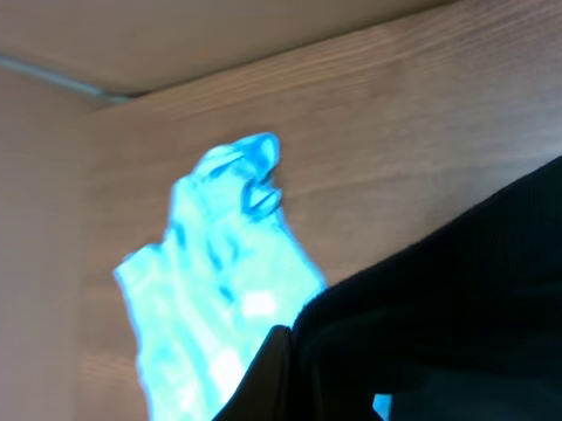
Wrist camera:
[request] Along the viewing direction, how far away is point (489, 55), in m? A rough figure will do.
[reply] 0.34
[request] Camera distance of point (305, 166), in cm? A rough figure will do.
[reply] 43
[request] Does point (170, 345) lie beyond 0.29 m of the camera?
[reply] yes
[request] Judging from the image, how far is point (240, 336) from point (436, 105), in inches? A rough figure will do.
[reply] 13
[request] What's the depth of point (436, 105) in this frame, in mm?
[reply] 361
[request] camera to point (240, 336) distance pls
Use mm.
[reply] 434
